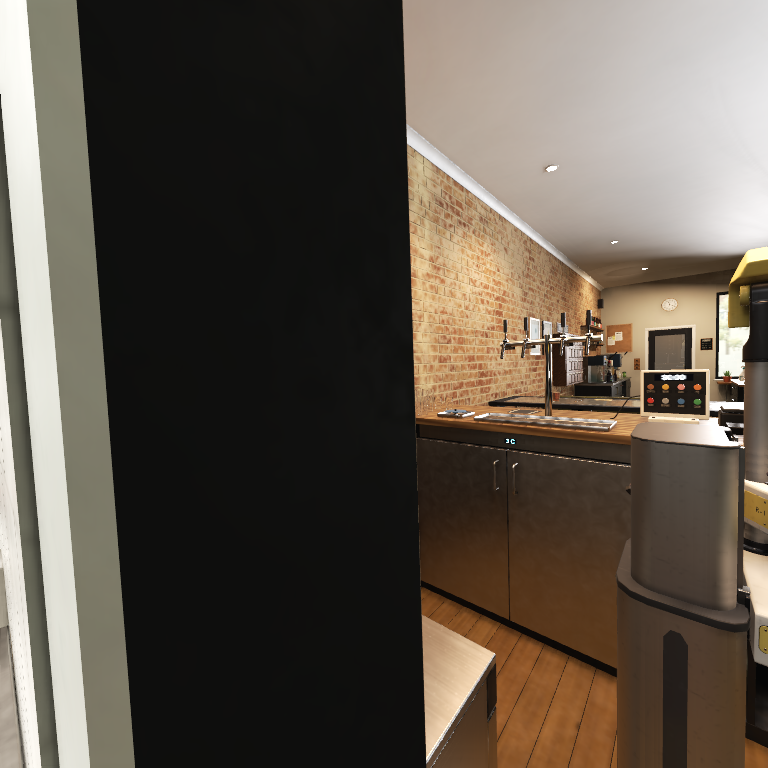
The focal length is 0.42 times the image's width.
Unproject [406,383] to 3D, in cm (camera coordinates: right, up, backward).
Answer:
(1.3, 0.0, -20.8)

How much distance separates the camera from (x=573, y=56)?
6.728 feet

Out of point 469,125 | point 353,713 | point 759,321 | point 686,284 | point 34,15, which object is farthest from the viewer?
point 686,284

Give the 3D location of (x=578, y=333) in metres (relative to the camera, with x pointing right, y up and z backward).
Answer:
(3.951, 1.026, -7.078)

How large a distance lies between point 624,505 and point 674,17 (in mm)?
2523

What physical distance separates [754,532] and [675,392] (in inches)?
40.64

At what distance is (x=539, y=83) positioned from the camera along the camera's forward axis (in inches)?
88.25

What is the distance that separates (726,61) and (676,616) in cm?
320.9

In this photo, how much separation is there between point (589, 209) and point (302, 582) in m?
5.191

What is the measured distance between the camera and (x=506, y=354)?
4.232 meters

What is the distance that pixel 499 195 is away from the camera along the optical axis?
372.9 cm

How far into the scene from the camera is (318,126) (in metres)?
0.157

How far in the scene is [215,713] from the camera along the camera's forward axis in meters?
0.124

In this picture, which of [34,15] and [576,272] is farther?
[576,272]

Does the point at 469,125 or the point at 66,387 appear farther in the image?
the point at 469,125

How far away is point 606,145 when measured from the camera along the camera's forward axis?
2920 millimetres

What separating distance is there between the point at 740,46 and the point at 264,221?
3412 millimetres

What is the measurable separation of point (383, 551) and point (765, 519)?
0.977 meters

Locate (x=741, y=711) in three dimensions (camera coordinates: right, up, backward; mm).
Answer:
(645, -591, -628)

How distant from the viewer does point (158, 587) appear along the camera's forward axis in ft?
0.361

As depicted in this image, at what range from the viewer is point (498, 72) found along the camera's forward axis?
214.5cm

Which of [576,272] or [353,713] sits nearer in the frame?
[353,713]

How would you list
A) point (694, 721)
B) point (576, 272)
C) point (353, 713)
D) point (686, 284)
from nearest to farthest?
1. point (353, 713)
2. point (694, 721)
3. point (576, 272)
4. point (686, 284)
